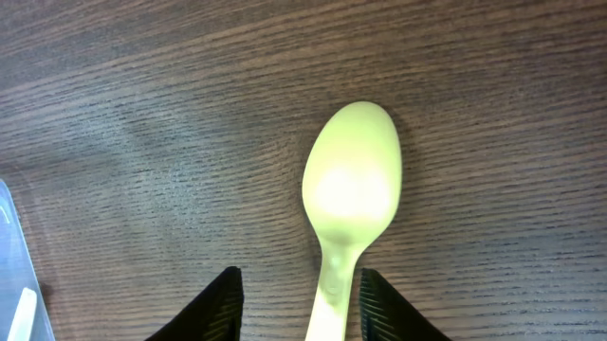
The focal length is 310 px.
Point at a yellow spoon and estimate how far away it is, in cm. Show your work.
Pixel: (351, 188)
Edge pixels: (310, 221), (390, 221)
Size in the image = 390 - 310 = 80 px
Actual size ≈ 2.7 cm
Depth = focal length × actual size / size in the image = 310 × 2.7 / 80 = 10.5 cm
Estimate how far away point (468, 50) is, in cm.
10.2
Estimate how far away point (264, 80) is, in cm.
11.6
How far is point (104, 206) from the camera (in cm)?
13.6
